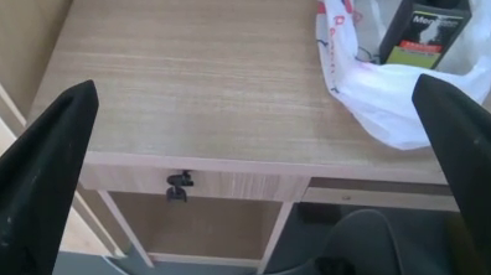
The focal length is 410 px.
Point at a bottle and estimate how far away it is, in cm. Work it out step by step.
Location: (434, 13)
Endpoints: (402, 1), (458, 33)
Apparent span = √((458 - 402)² + (33 - 1)²) = 64 px
Physical span ≈ 6.6 cm
Depth = focal length · physical span / apparent span = 410 · 6.6 / 64 = 42.3 cm
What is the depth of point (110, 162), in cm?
43.1
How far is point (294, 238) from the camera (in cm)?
106.7
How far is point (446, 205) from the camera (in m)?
0.522
